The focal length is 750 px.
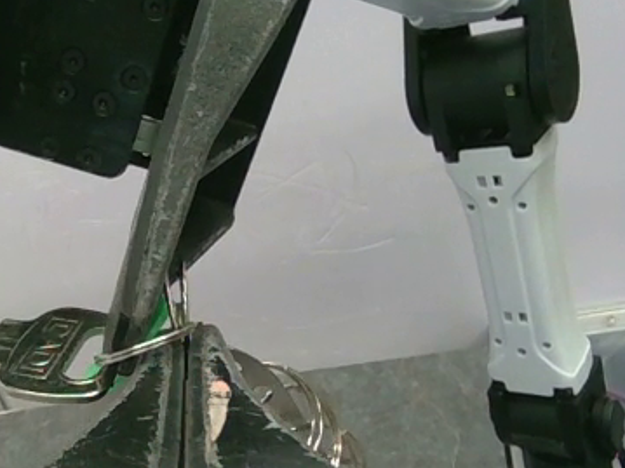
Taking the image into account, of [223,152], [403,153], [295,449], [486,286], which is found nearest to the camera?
[295,449]

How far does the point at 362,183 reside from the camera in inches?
35.16

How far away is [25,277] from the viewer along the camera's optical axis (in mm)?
1002

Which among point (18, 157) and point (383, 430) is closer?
point (383, 430)

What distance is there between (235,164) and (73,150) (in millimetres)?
40

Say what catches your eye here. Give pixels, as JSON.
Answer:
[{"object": "keyring", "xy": [154, 341]}]

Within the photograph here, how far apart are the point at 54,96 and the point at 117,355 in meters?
0.082

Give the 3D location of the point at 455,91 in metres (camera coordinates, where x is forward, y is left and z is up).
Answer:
(0.490, -0.086, 0.089)

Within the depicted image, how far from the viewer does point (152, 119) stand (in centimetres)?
17.9

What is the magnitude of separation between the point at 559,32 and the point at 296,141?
43.1 cm

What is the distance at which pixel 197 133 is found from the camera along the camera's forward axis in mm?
132

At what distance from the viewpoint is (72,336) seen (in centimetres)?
13.2

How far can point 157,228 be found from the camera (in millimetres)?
124

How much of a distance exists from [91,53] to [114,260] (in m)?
0.837

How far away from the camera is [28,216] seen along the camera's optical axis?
0.962 metres

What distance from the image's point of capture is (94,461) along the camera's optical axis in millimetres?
81

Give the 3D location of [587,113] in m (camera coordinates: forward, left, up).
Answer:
(0.830, -0.279, 0.124)

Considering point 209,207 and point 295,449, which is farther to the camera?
point 209,207
